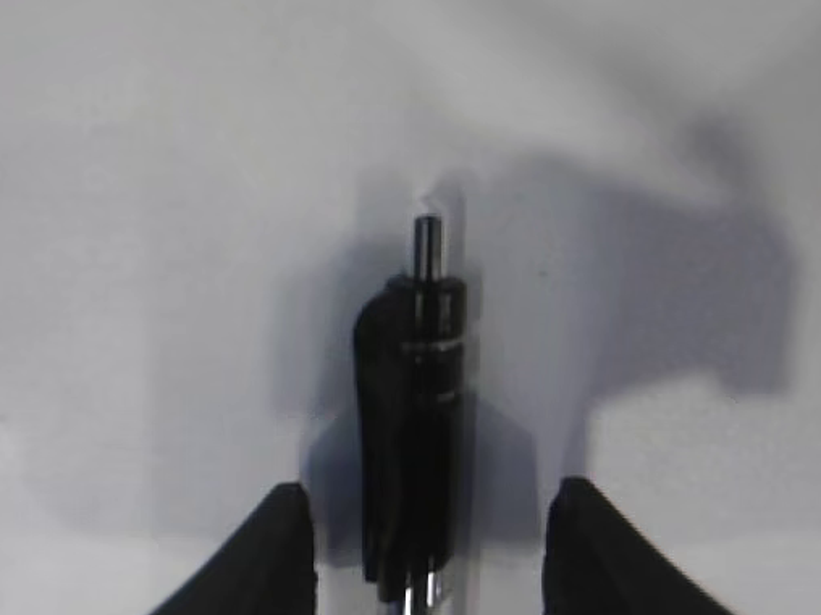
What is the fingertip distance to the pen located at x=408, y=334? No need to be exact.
Approximately 3 centimetres.
